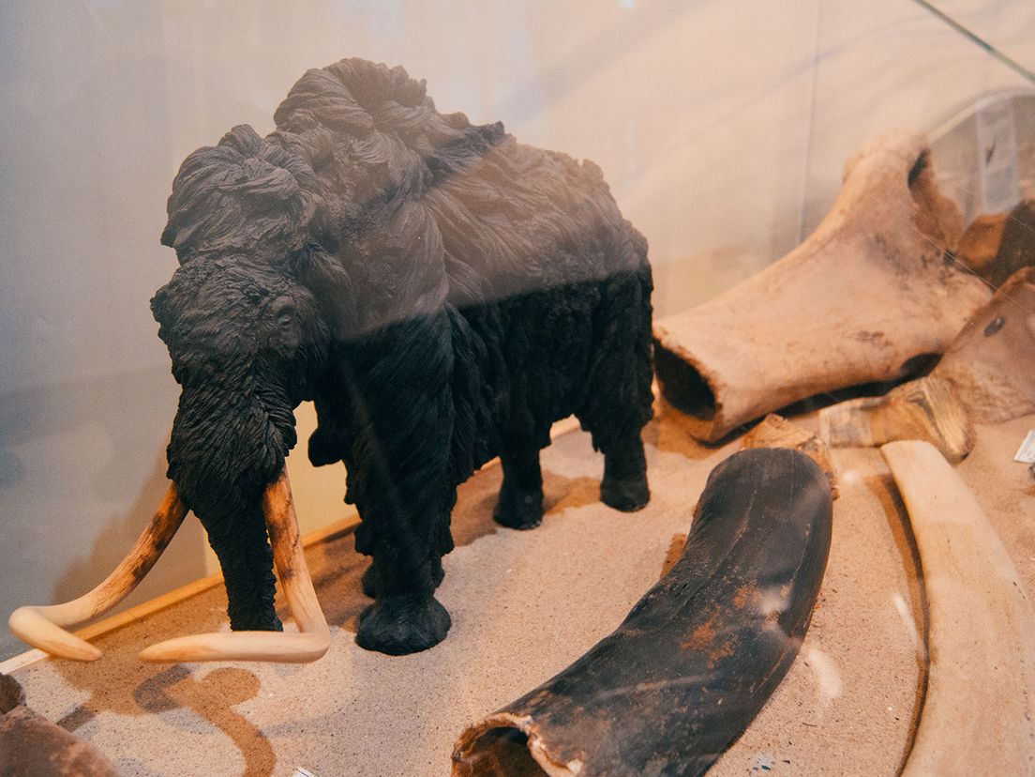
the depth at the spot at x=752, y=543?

The spot at x=752, y=543 sits about 76.3 centimeters away.

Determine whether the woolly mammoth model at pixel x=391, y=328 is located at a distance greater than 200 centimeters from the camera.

no

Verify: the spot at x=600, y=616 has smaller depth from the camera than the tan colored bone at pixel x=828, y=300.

yes

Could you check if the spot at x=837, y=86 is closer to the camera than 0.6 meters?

no

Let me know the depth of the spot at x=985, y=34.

Roughly 98.1 centimeters.

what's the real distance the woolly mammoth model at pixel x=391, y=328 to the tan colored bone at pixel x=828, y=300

About 62.1 centimeters, straight-line.

